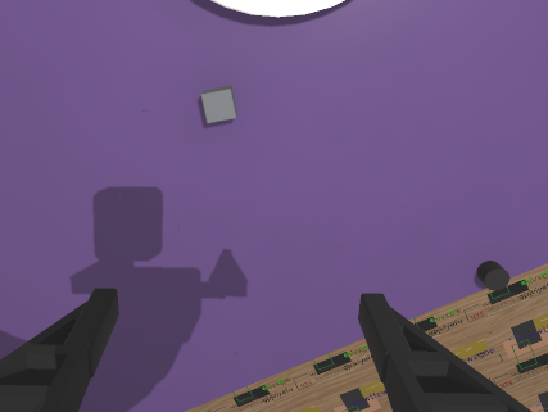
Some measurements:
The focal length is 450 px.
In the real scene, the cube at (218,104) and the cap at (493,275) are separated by 24.5 centimetres, point to point.
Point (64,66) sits 29.8 centimetres from the camera.
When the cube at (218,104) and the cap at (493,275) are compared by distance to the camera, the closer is the cube.
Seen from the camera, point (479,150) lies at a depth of 33.8 centimetres.
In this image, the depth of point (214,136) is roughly 32.3 centimetres.
